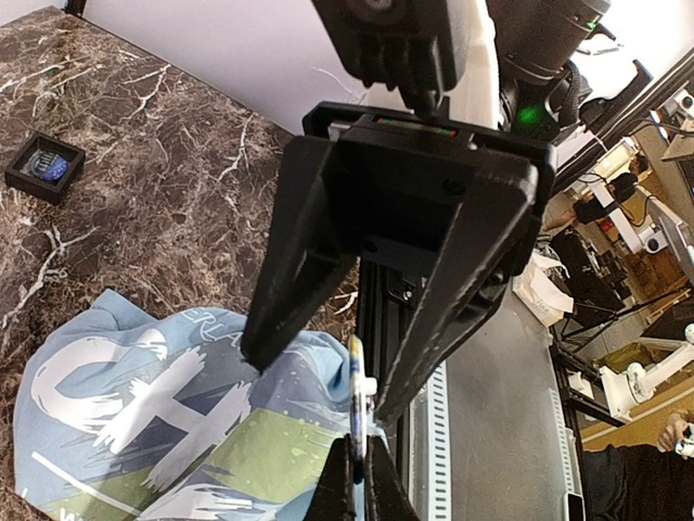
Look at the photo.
<question>camera to the spot at [582, 339] distance pls
(in centimetres)</question>
<answer>325.3 cm.</answer>
<question>Say the depth of the spot at [358, 20]. (in centimetres)</question>
<answer>8.6 cm.</answer>
<question>Where along the depth axis is the spot at [62, 452], counting from the camera? (in centimetres)</question>
<answer>17.4 cm.</answer>
<question>What's the distance to the spot at [328, 429] from the camera position? (in centimetres)</question>
<answer>16.9 cm.</answer>
<question>Straight-line distance, the spot at [62, 452] to the spot at [358, 20]? (in centimetres)</question>
<answer>28.2 cm.</answer>
<question>Could you estimate how far the spot at [101, 274] is from the camera? (in centimetres)</question>
<answer>29.3 cm.</answer>
<question>Is the spot at [589, 267] more than 210 cm from where the picture was taken? Yes or no?</question>
<answer>Yes.</answer>
<question>How far would I have to move to get from the spot at [328, 429] to the spot at [101, 274] in a straight line? (in centimetres)</question>
<answer>25.6 cm.</answer>
